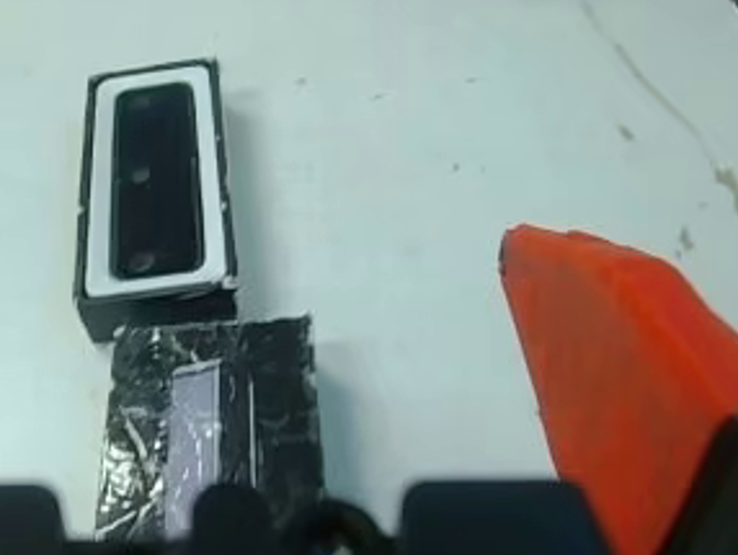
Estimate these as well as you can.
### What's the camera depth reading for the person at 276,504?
Person not found.

### What's the camera depth reading for the surface at 331,135?
About 11.3 in.

### Locate any box and estimate the distance from the camera (inches).
161,176, 9.7 in

### which of the surface at 434,200 and the surface at 161,391 does the camera see from farther away
The surface at 434,200.

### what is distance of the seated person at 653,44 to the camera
No seated person in view.

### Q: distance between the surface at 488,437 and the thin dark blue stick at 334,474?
Not visible.

